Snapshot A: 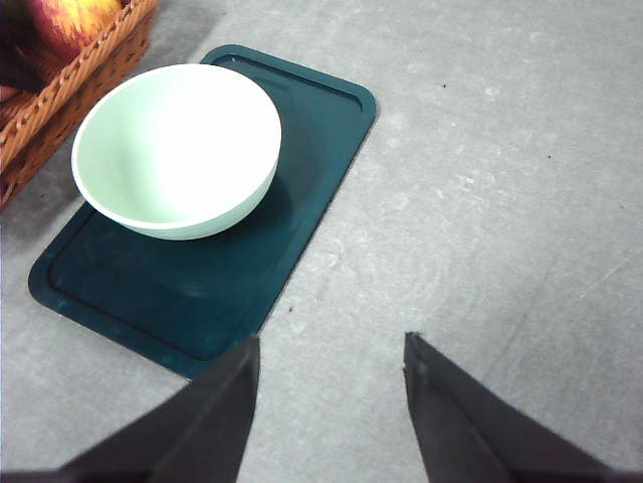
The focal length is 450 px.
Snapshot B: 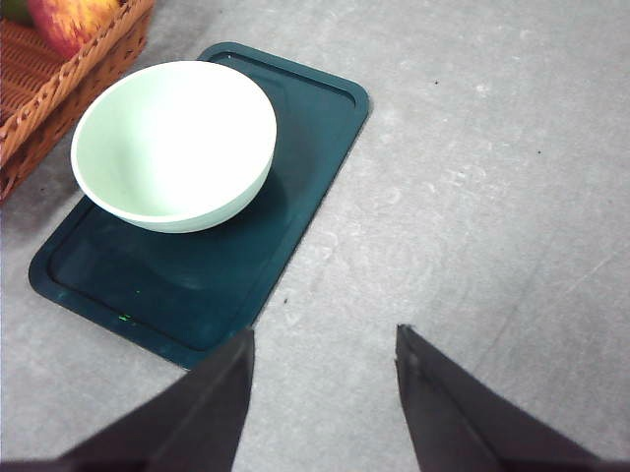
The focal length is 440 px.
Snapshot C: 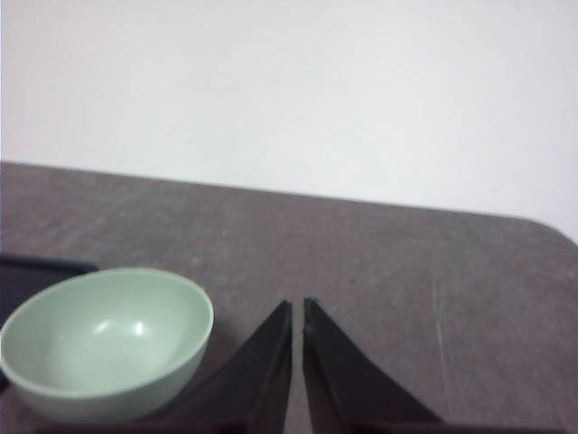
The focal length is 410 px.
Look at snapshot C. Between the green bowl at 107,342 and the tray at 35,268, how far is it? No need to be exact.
0.15 m.

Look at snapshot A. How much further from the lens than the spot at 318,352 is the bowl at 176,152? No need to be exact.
0.05 m.

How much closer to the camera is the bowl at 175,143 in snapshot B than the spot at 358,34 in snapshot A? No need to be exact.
0.09 m.

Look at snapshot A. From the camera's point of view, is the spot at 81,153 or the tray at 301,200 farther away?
The tray at 301,200.

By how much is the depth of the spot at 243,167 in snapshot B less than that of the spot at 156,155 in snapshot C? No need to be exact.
0.40 m.

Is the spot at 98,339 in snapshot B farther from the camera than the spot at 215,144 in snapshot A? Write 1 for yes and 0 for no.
0

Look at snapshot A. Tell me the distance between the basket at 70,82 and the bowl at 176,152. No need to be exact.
0.09 m.

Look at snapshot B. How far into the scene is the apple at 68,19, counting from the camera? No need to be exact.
0.34 m.

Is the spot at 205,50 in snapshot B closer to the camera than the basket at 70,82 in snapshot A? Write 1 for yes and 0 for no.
0

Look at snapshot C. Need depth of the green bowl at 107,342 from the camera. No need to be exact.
0.35 m.

